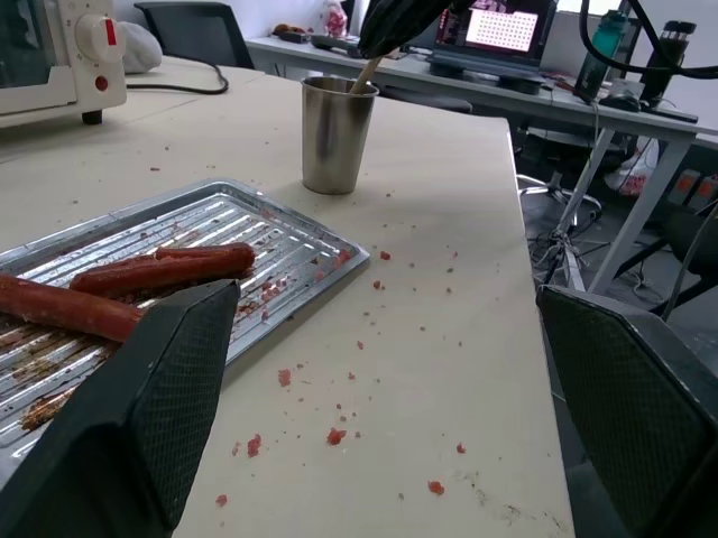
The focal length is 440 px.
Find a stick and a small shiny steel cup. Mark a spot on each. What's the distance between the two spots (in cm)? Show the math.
Stick: pixel (373, 64), depth: about 35.5 cm
Small shiny steel cup: pixel (334, 114), depth: about 34.8 cm
Offset in the image plane: about 5.3 cm
Depth offset = 35.5 - 34.8 = 0.7 cm
Straight-line distance = sqrt(offset in the image plane^2 + depth offset^2) = sqrt(5.3^2 + 0.7^2) = 5.3 cm
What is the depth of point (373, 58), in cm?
35.3
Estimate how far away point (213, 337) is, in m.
0.085
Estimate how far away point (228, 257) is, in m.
0.252
